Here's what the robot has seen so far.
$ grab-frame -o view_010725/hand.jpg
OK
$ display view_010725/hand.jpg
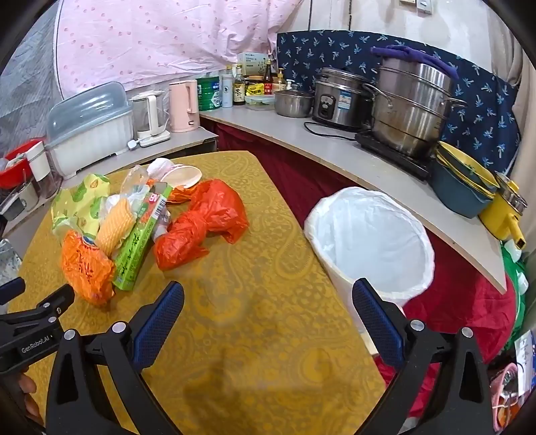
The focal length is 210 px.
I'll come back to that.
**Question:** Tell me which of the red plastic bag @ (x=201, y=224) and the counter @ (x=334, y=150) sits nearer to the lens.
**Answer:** red plastic bag

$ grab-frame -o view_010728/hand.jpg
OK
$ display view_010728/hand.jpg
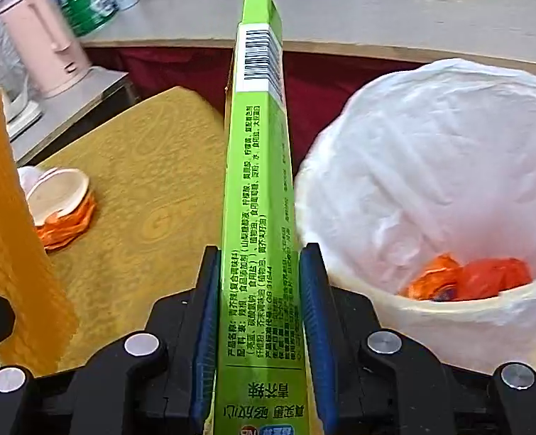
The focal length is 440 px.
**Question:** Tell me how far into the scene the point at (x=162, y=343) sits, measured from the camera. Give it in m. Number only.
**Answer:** 0.082

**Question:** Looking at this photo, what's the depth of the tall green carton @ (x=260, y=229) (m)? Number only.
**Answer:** 0.117

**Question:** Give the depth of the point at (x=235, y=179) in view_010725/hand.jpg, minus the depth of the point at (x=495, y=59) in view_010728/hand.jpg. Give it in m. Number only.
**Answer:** 0.108

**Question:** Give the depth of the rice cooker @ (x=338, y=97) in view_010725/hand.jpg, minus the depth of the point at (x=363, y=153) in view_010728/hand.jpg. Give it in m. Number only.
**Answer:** 0.277

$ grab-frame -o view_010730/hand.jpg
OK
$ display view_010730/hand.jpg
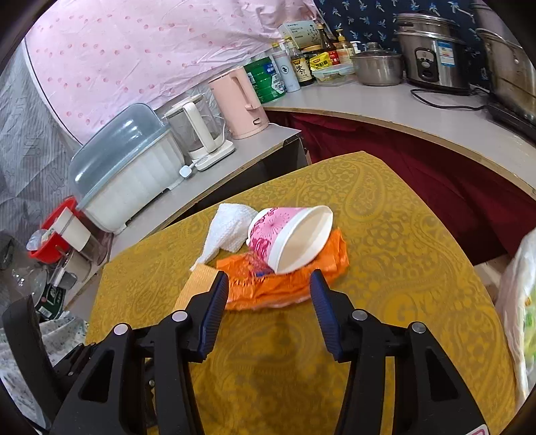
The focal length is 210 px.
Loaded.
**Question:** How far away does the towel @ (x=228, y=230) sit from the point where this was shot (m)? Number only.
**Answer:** 0.250

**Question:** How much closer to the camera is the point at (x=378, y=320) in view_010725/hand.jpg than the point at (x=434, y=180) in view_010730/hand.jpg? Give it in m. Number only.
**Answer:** 0.313

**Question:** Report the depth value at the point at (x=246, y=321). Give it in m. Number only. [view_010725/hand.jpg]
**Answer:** 0.230

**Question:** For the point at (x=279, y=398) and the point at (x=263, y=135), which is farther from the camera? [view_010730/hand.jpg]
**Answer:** point at (x=263, y=135)

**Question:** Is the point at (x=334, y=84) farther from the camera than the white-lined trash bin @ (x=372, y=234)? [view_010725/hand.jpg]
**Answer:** yes

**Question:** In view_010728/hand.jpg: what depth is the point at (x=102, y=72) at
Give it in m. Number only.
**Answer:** 0.890

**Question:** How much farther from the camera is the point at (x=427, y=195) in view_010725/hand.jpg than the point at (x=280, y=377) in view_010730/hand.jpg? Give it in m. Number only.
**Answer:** 0.293

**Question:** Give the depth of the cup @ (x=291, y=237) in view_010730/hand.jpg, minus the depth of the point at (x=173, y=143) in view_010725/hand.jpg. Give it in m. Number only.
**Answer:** -0.523

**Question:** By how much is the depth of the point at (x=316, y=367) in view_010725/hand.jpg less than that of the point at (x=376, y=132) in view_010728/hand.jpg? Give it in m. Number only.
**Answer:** 0.213

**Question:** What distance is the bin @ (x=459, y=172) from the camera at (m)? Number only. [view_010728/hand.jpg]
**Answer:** 0.439

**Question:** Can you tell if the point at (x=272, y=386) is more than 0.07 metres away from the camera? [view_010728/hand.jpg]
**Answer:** yes

